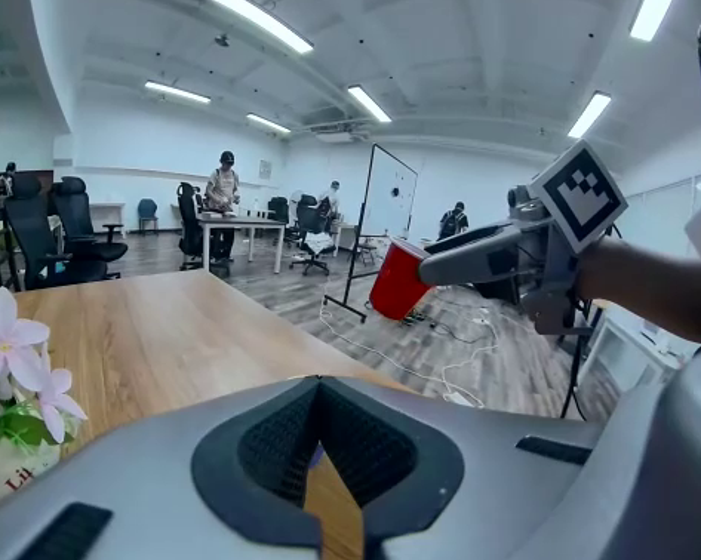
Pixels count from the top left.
- I wonder if the spot at (393, 71) is further away from the camera than the spot at (380, 228). True or false?
- True.
- Depth estimate for the spot at (501, 360), please. Round it.
- Roughly 7 ft.
- What's the front-to-back distance from the spot at (110, 300) to the spot at (162, 150), relative to the camera? Round it.
- Roughly 10 ft.
- Looking at this photo, what's the depth of the spot at (371, 314)? Round it.
- Roughly 8 ft.
- Tell me how far into the scene the spot at (316, 175) sits, measured from the camera. Round it.
- Roughly 18 ft.
- how far between the spot at (110, 300) and the spot at (393, 71)
Round it.
- Roughly 16 ft.
- how far is it the spot at (501, 360) to the spot at (380, 228)
Round it.
- Roughly 6 ft.
